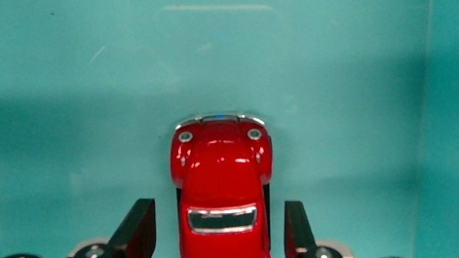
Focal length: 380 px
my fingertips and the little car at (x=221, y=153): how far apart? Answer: 2.9 centimetres.
